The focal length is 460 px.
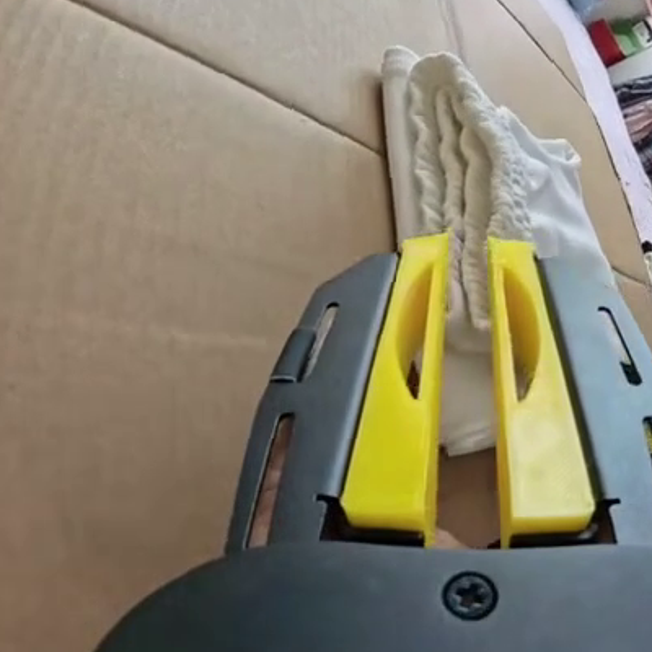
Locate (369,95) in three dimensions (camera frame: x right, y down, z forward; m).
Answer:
(0.032, -0.205, 0.378)

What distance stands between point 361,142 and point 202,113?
0.147 m

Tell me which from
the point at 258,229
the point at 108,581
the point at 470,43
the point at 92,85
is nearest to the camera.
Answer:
the point at 108,581

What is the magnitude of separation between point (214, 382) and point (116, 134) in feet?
0.434

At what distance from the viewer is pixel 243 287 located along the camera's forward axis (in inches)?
10.00

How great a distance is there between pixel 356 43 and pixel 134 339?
343 mm

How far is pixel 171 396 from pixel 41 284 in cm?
7.5

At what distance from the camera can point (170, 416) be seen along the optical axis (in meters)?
0.211

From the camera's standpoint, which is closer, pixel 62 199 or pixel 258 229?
pixel 62 199

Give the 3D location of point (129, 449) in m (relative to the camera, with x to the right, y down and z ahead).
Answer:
(-0.086, 0.054, 0.194)

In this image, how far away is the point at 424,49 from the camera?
480mm

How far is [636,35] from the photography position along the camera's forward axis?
2.468 m

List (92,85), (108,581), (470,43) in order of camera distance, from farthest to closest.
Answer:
(470,43) → (92,85) → (108,581)

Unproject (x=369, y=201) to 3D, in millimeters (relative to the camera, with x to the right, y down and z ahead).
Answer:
(31, -95, 343)

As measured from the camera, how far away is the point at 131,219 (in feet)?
0.707

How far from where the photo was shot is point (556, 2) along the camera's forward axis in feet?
4.937

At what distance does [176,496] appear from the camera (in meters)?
0.203

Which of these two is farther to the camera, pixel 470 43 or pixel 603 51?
pixel 603 51

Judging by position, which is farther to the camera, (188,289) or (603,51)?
(603,51)

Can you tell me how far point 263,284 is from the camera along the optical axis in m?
0.262

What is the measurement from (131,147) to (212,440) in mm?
149

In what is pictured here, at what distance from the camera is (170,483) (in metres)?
0.202

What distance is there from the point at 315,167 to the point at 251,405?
0.169m
